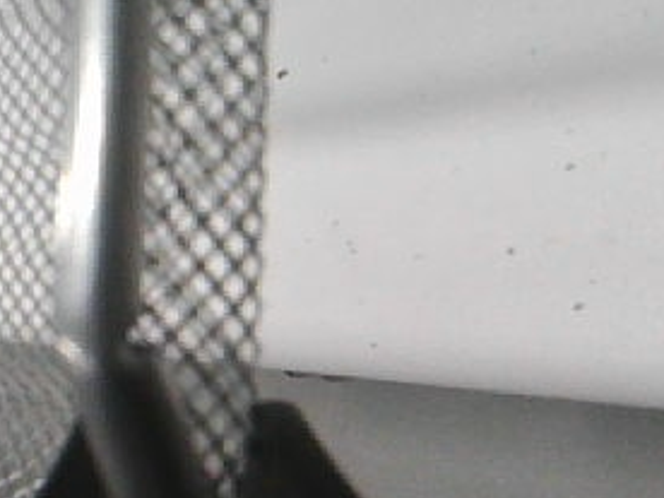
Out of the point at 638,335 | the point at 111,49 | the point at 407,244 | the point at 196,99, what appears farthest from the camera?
the point at 407,244

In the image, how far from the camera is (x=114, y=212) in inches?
3.03

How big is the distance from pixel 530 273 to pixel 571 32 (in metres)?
0.039

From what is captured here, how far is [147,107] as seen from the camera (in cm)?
7.9

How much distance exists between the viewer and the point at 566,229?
0.192m

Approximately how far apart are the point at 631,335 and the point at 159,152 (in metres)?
0.117

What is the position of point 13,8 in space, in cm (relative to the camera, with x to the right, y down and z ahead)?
(-6.3, -4.7, 22.6)

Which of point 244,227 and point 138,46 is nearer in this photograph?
point 138,46

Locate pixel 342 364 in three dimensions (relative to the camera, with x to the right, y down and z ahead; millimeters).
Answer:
(2, 22, 226)

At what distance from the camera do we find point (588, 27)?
0.627 ft

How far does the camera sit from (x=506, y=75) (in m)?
0.201

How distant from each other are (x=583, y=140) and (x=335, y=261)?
56 mm

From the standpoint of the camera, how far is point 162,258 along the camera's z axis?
0.086 m

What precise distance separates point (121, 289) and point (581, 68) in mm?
128

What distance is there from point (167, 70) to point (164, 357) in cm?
2.4

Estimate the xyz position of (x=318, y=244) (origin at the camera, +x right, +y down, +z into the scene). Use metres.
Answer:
(-0.003, -0.001, 0.229)

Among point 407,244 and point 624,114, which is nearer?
point 624,114

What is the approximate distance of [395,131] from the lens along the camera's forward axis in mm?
217

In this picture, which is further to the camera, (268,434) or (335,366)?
(335,366)

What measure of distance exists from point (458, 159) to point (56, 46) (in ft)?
0.251

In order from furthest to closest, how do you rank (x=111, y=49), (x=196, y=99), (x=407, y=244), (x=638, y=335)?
(x=407, y=244) → (x=638, y=335) → (x=196, y=99) → (x=111, y=49)

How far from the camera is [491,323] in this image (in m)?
0.203

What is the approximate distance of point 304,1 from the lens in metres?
0.235
